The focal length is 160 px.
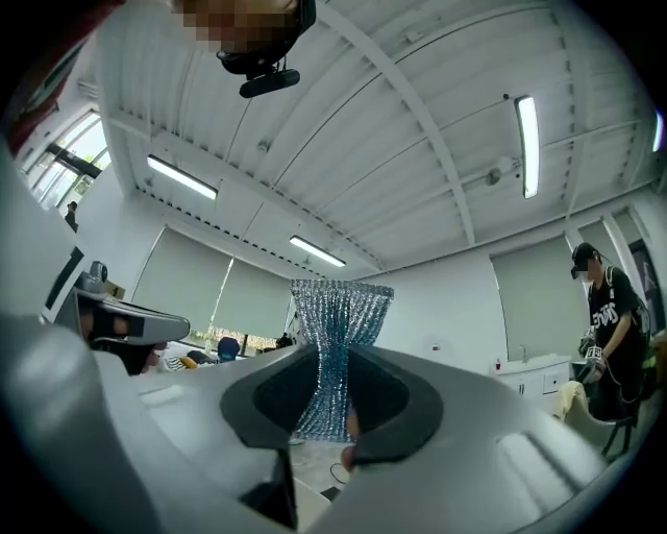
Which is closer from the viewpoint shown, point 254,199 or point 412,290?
point 254,199

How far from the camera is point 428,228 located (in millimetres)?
2241

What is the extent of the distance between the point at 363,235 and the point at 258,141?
2007 millimetres

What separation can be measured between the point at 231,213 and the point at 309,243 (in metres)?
1.52

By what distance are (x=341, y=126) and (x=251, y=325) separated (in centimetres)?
385.4

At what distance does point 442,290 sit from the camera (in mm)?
2396

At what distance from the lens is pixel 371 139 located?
1.24 metres

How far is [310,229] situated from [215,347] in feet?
10.14

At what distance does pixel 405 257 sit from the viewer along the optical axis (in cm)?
300.7

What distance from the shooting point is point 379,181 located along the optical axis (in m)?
1.67

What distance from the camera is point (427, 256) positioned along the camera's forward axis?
2662 mm

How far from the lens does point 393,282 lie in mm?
3193

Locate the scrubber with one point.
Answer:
(336, 333)

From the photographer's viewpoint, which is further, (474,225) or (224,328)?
(224,328)

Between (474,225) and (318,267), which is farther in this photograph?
(318,267)

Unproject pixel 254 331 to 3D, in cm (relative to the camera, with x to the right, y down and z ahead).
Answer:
(-181.9, 145.0, 323.7)

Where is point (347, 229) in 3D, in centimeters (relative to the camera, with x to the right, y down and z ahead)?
(21.7, -62.4, 255.5)

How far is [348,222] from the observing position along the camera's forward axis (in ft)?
7.87
